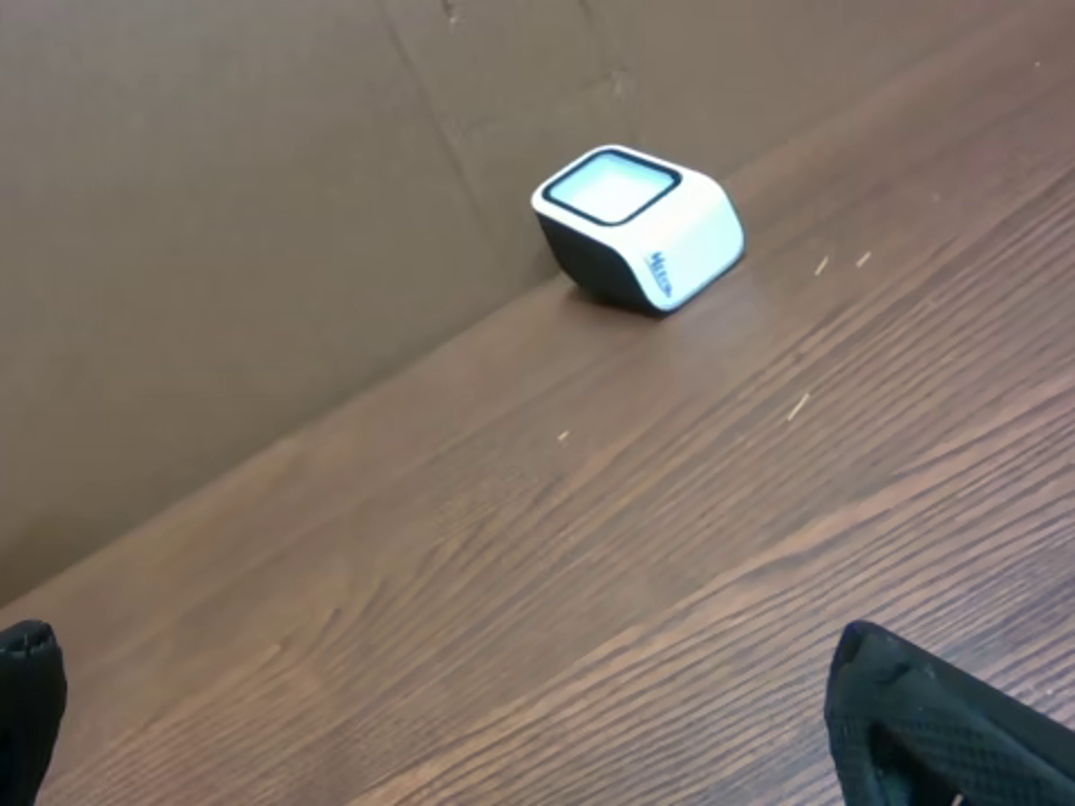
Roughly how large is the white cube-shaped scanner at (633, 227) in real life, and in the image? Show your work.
Actual size ≈ 11.4 cm
Endpoints: (570, 275), (704, 175)
Size in the image = √((704 − 570)² + (275 − 175)²) = 167 px
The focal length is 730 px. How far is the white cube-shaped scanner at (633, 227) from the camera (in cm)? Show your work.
Distance from the camera = focal length × actual size / size in the image = 730 × 11.4 / 167 = 49.8 cm
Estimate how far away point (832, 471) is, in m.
0.32
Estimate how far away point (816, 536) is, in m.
0.29
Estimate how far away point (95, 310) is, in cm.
58.7
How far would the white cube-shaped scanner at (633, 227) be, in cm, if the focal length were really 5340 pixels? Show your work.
Distance from the camera = focal length × actual size / size in the image = 5340 × 11.4 / 167 = 364.5 cm
